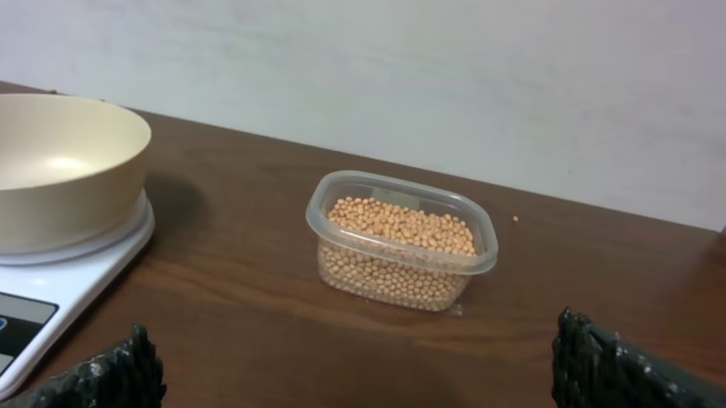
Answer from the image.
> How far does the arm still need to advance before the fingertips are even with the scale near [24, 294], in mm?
The scale near [24, 294]: 148 mm.
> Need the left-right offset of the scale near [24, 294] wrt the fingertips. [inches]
Around 8.5 in left.
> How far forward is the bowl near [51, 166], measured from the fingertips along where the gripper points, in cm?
Roughly 27.0 cm.
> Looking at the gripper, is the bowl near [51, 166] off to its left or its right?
Left for the bowl near [51, 166].
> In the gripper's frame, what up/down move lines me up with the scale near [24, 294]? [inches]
Move 3.3 in down.
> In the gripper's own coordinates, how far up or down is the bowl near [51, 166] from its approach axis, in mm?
The gripper should go 32 mm down.
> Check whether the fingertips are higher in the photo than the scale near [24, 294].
No.
